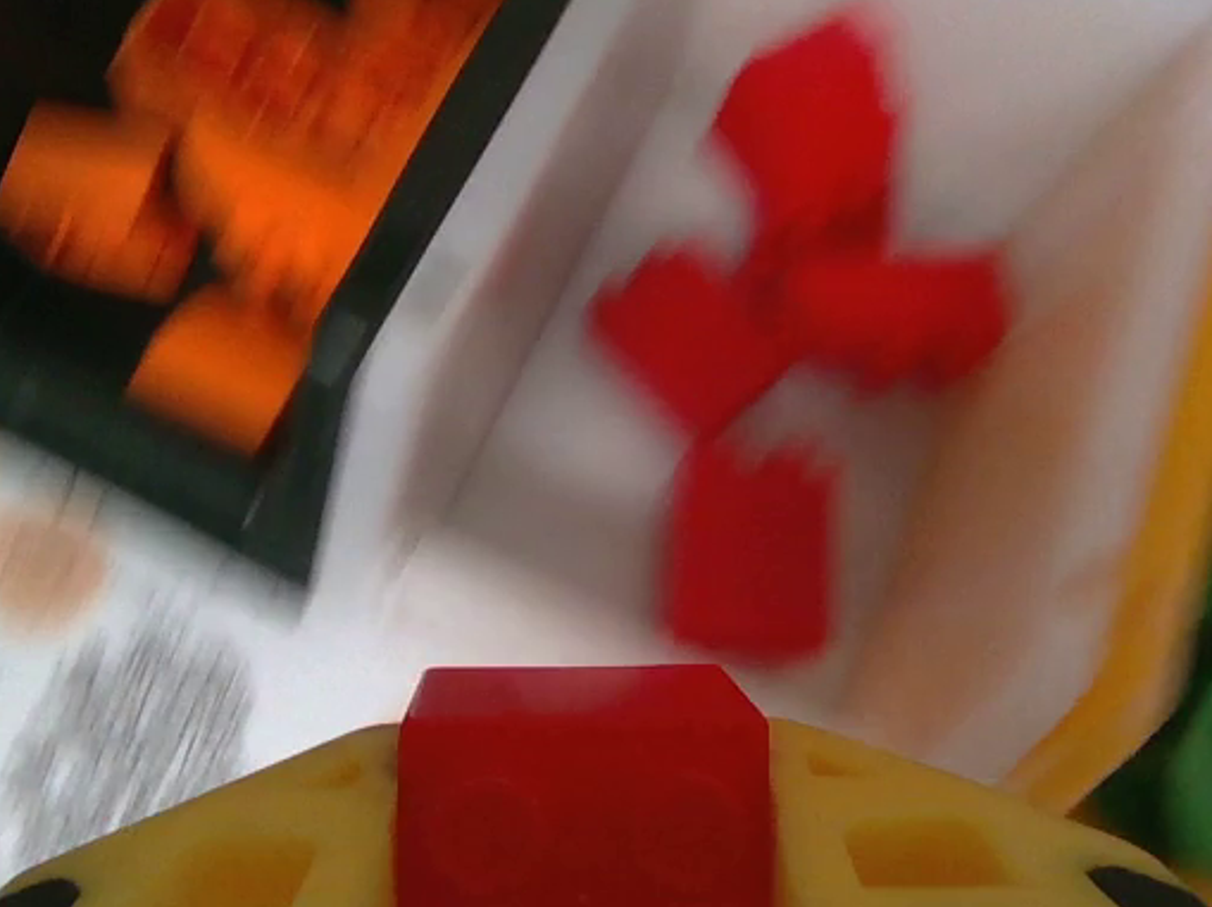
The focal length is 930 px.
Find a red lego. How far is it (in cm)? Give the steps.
Pixel: (584, 789)
Edge pixels: (396, 827), (775, 827)
Apparent size = 775 - 396 = 379 px
True size ≈ 2.8 cm
Distance from the camera = focal length × true size / apparent size = 930 × 2.8 / 379 = 6.9 cm
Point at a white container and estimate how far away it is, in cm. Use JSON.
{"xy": [513, 439], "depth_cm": 22.1}
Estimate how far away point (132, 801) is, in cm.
19.7
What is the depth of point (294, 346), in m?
0.20
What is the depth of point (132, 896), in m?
0.06
